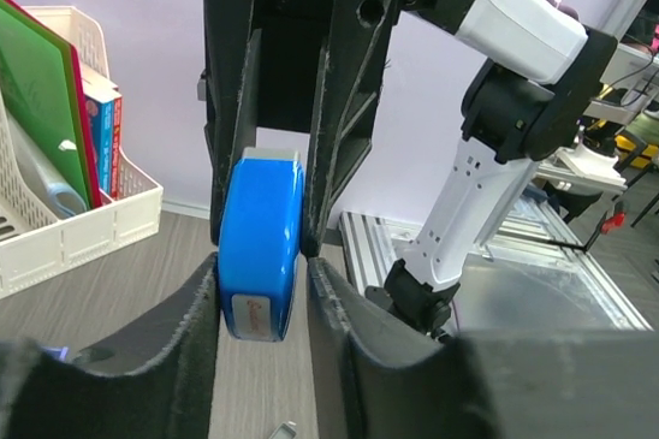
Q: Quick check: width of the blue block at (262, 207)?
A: approx. 2.2 centimeters
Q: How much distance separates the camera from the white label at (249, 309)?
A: approx. 13.2 centimeters
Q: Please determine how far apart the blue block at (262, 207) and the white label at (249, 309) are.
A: approx. 2.9 centimeters
